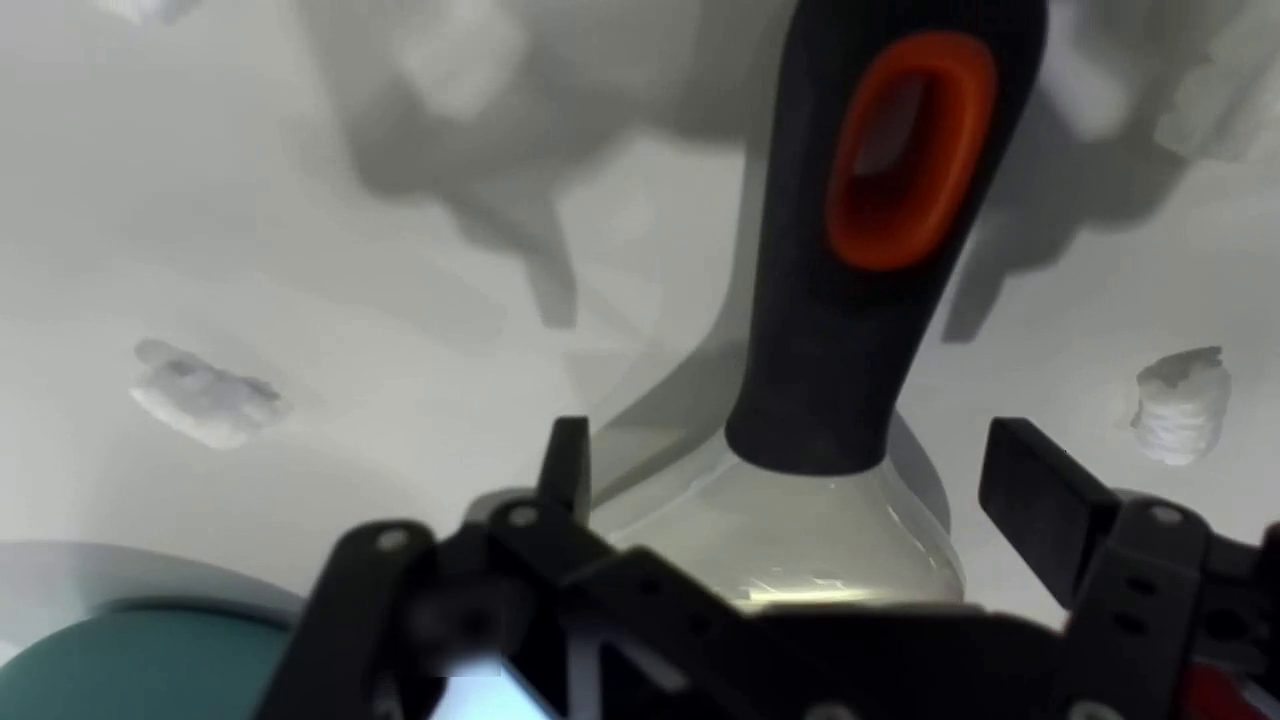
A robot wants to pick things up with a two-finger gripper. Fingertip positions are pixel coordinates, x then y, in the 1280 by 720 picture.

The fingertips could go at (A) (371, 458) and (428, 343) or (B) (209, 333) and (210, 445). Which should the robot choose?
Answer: B

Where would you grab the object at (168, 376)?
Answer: [[204, 449], [222, 330]]

